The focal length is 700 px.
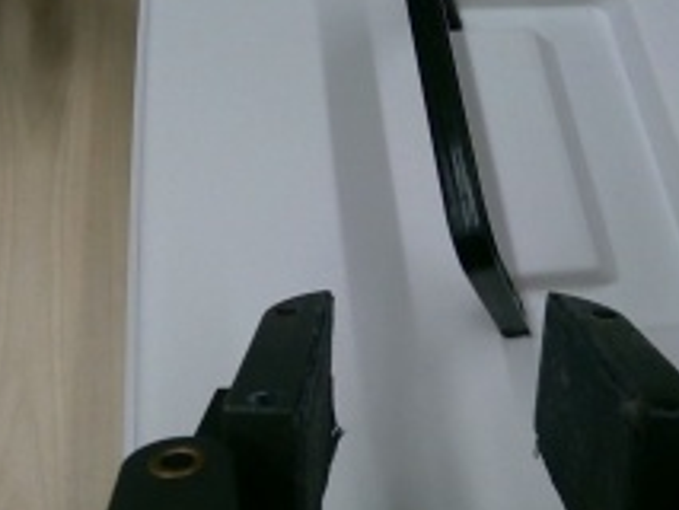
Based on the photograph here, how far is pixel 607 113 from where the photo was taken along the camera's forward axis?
20.4cm

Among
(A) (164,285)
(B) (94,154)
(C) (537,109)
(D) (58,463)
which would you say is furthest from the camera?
(B) (94,154)

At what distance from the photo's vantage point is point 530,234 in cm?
18.0

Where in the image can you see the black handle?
[460, 154]

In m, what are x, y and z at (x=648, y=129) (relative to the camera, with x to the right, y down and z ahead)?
(0.091, -0.037, 0.202)

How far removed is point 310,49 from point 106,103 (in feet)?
0.649

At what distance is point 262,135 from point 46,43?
0.252 meters

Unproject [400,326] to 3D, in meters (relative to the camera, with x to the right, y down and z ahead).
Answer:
(0.014, 0.017, 0.161)

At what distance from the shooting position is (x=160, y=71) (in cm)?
20.2

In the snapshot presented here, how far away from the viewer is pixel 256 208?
179 millimetres

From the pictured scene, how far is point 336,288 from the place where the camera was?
0.166 metres

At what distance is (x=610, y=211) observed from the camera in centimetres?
18.6

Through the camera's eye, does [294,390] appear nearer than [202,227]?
Yes

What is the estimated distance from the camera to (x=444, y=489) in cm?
14.2

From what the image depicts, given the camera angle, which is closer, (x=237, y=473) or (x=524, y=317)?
(x=237, y=473)

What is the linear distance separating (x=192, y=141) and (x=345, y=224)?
49 mm

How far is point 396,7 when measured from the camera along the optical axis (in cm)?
21.3

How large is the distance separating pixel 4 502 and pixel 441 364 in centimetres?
21.3
